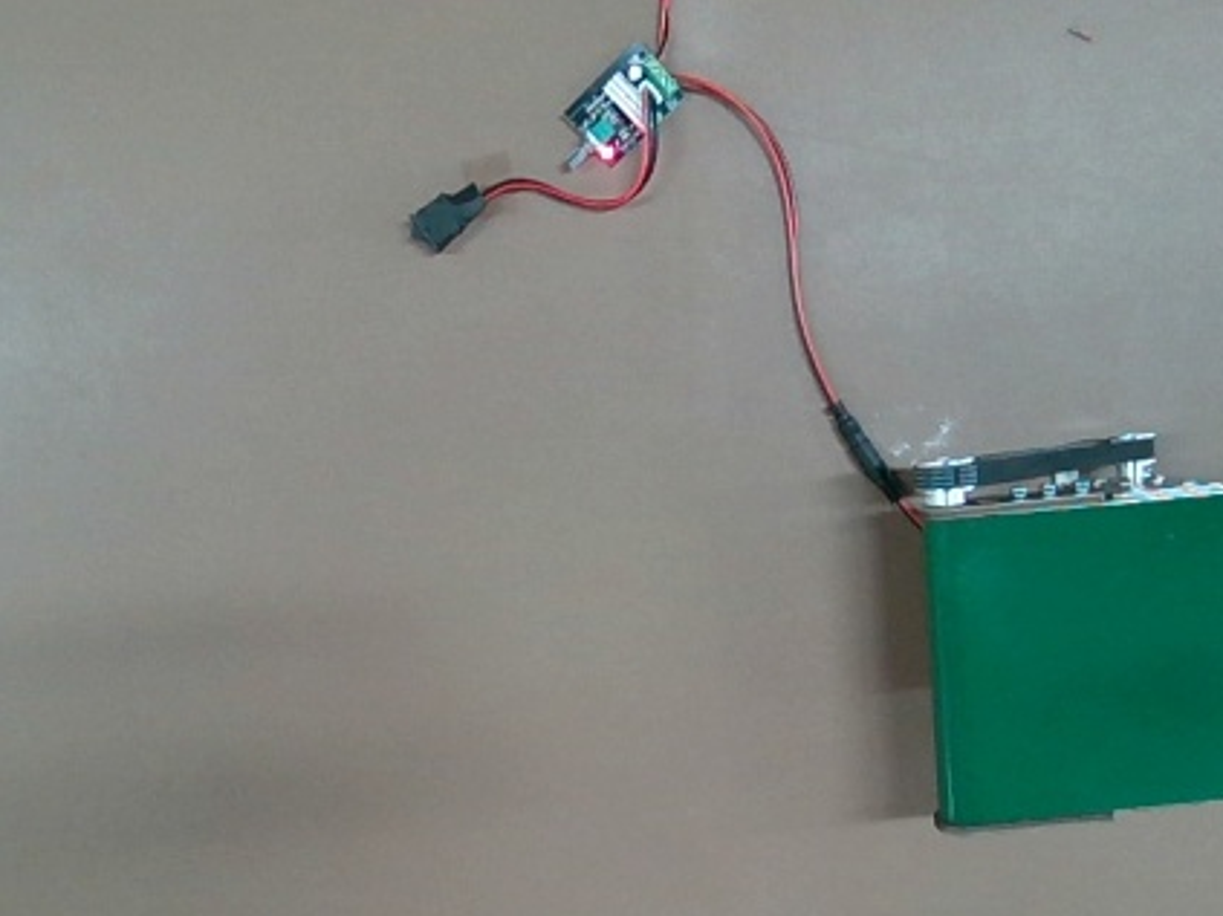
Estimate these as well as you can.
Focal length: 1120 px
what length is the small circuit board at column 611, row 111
~6.2 cm
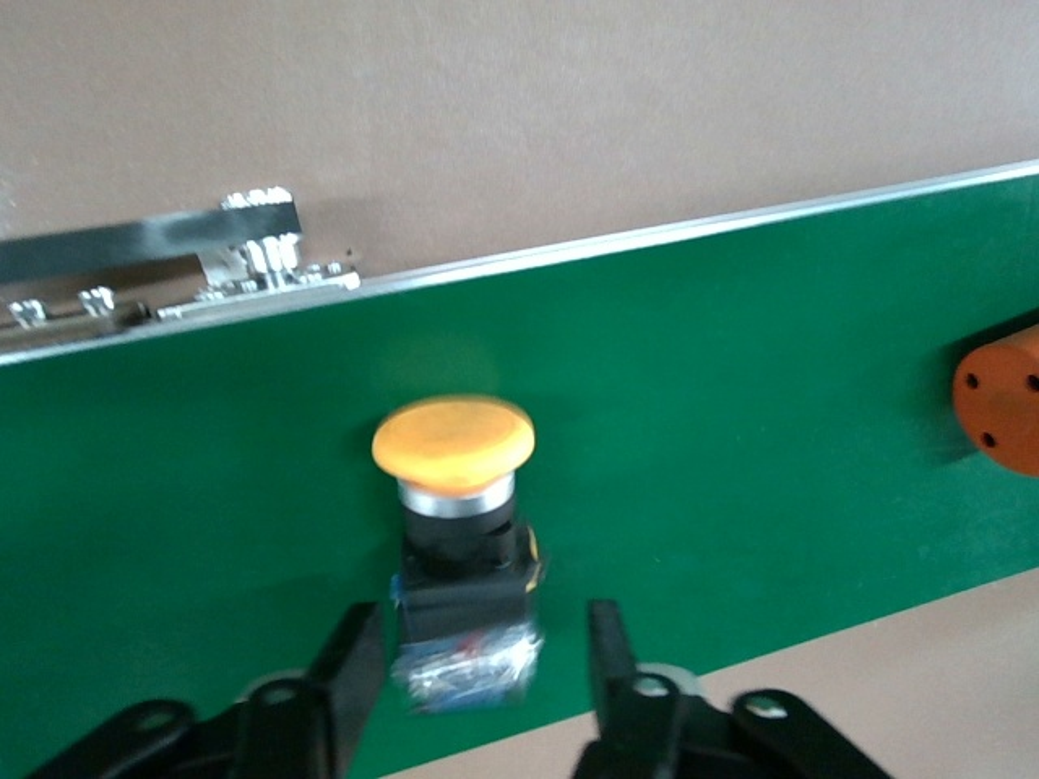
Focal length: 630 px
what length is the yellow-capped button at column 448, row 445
~4.0 cm
